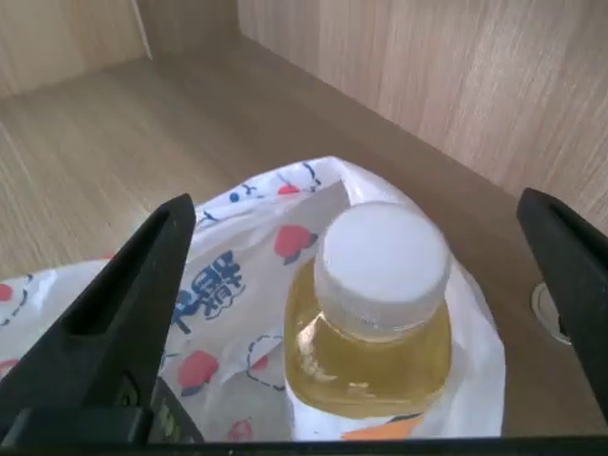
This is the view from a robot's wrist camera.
i need the depth for the white cap
In cm, please. No need to be exact. Answer in JSON.
Answer: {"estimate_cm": 12}
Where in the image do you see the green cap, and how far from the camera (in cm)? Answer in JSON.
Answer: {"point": null, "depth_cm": null}
